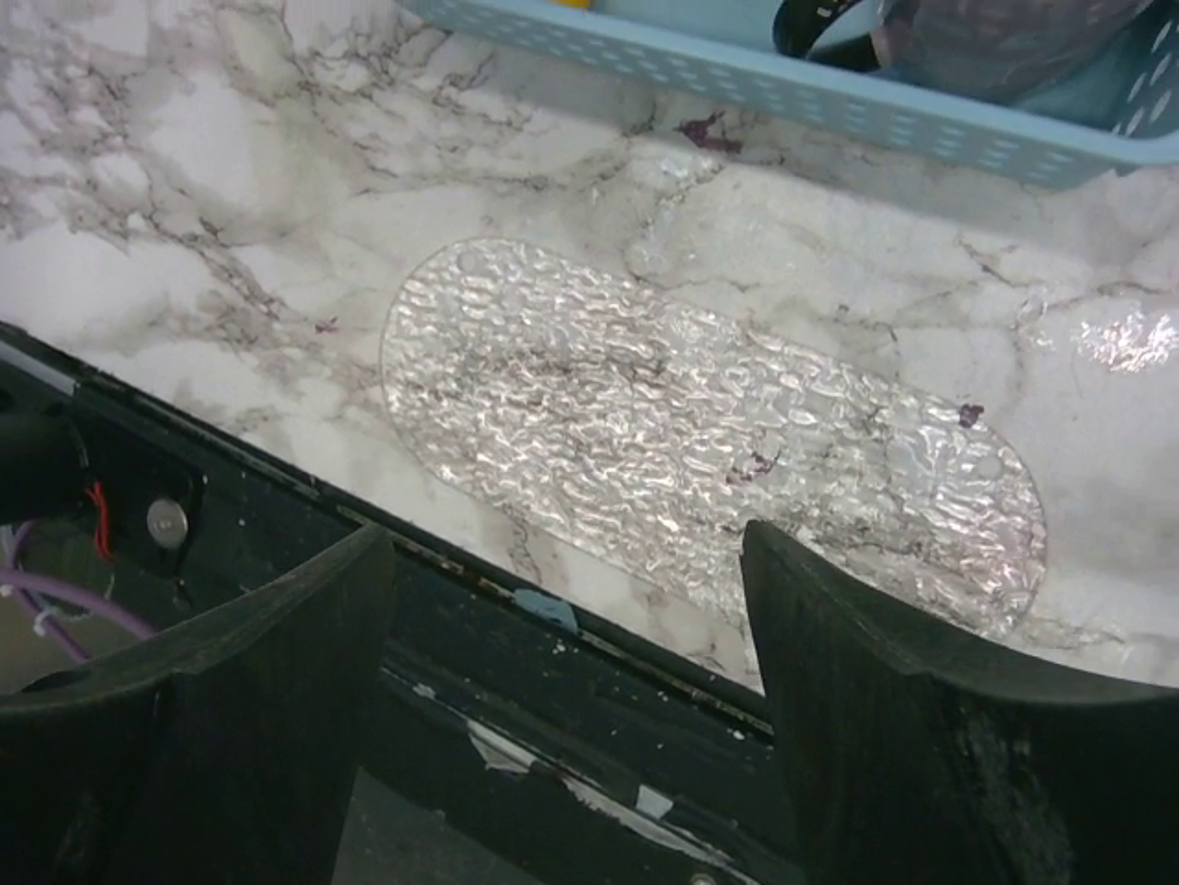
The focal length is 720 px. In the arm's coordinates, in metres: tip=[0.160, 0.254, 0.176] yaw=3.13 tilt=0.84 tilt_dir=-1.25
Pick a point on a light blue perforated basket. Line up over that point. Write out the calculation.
Light blue perforated basket: at (616, 41)
Going straight down, the gripper lands at: (716, 460)
Gap right in the picture ≈ -0.015 m
Gap up in the picture ≈ 0.135 m
Picture right, in the arm's axes = (cos(yaw), sin(yaw)) = (cos(3.13), sin(3.13)) = (-1.000, 0.012)
Picture up, in the arm's axes = (-sin(yaw), cos(yaw)) = (-0.012, -1.000)
Move = gap right × picture right + gap up × picture up = -0.015 × (-1.000, 0.012) + 0.135 × (-0.012, -1.000) = (0.013, -0.135) m
Target = tip + move = (0.160, 0.254) + (0.013, -0.135) = (0.173, 0.119) m
Distance to move = √(0.013² + (-0.135)²) = 0.136 m
Lined up before moving (within 0.02 m)? 0.136 ≥ 0.02, so no
